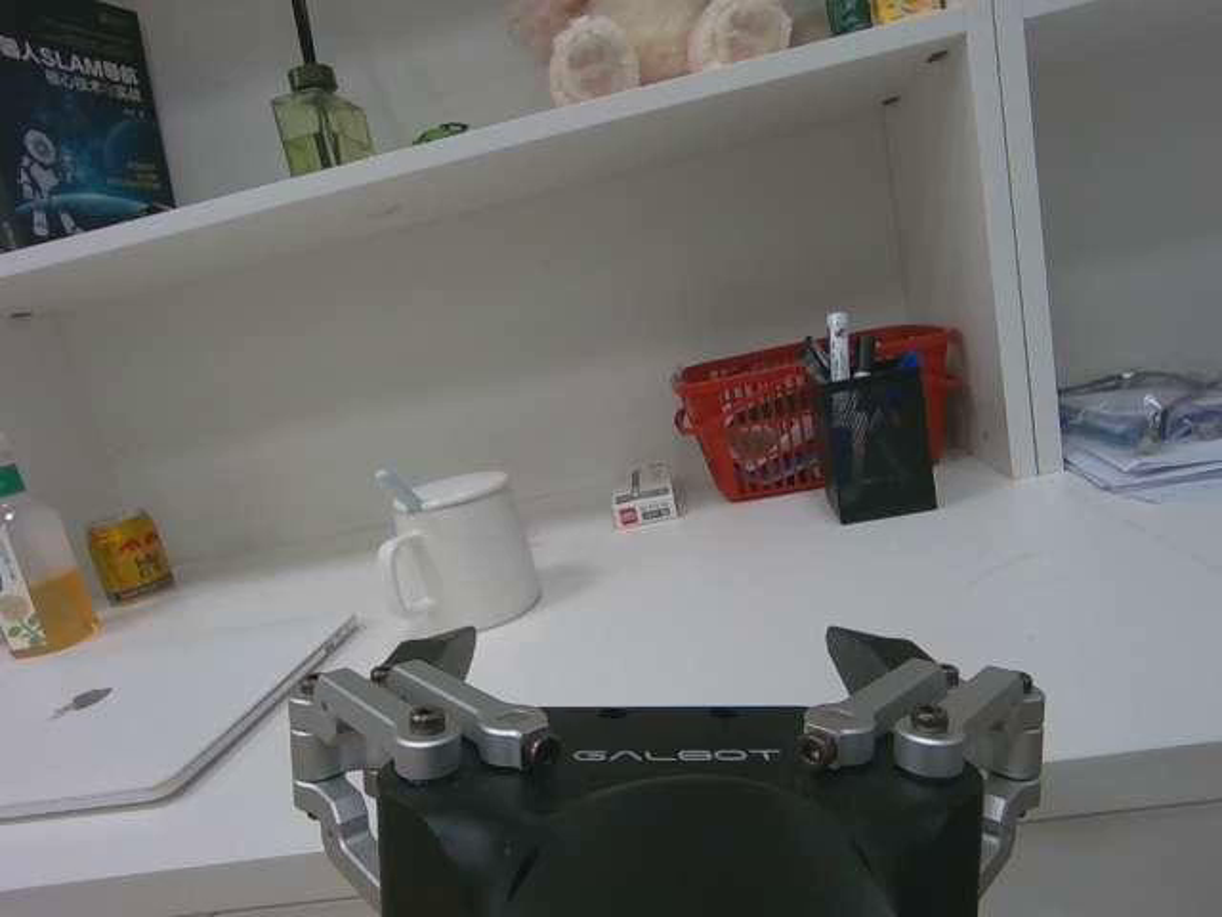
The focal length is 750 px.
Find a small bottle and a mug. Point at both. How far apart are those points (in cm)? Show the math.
Small bottle: pixel (325, 128), depth: about 65.8 cm
Mug: pixel (455, 568), depth: about 50.2 cm
Offset in the image plane: about 39.5 cm
Depth offset = 65.8 - 50.2 = 15.6 cm
Total distance = sqrt(offset in the image plane^2 + depth offset^2) = sqrt(39.5^2 + 15.6^2) = 42.5 cm
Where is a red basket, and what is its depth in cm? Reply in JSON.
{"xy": [749, 405], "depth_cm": 64.2}
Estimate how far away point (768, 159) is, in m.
0.76
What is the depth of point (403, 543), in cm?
49.5
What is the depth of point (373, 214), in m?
0.70
